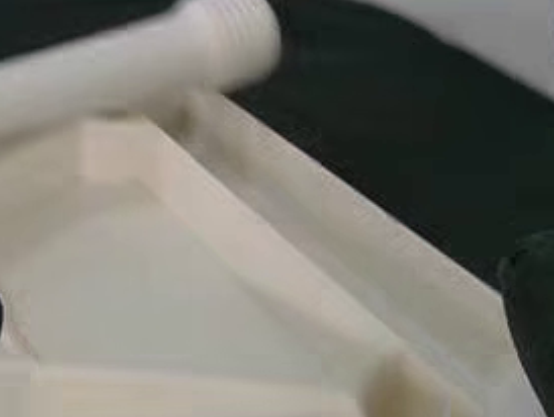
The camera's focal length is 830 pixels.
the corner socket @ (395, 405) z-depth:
9.7 inches
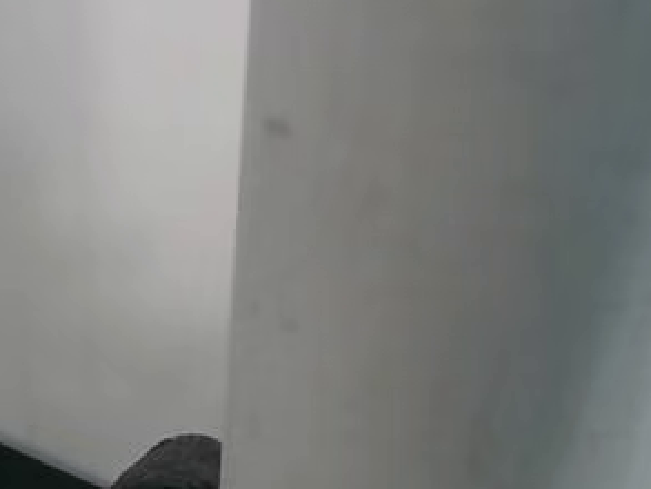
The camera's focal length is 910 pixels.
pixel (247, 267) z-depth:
2.4 inches
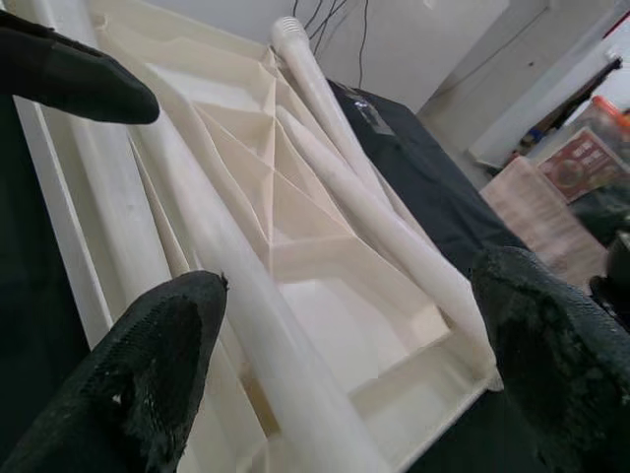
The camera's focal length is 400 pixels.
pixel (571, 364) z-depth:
2.5 inches
